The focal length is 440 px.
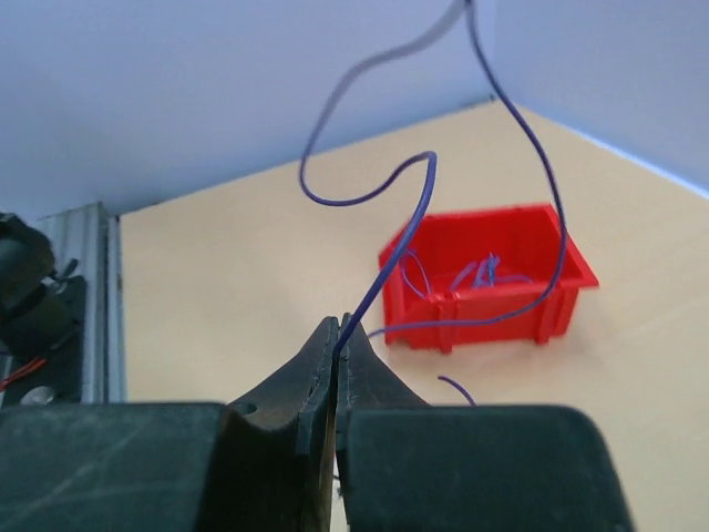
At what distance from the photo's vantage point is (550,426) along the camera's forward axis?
33 mm

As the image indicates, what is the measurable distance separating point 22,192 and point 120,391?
0.410 meters

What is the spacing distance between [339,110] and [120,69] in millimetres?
338

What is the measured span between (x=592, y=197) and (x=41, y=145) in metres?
0.757

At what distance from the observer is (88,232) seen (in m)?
0.633

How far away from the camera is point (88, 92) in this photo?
0.596 meters

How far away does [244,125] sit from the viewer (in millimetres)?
708

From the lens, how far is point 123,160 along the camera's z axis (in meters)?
0.664

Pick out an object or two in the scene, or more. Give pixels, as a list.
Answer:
- blue-purple wire (396, 256)

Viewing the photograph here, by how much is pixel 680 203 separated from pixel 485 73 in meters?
0.451

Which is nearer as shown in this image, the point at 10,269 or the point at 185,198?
the point at 10,269

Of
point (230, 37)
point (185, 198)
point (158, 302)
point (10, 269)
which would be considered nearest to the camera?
point (10, 269)

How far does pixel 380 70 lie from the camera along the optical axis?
0.748m

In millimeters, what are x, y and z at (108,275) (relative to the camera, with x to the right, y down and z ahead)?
(-319, 8, 558)

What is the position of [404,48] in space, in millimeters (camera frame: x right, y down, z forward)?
(82, -377, 744)

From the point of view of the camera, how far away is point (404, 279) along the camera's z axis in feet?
1.536

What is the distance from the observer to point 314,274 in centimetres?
51.4

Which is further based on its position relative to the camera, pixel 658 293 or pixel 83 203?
pixel 83 203
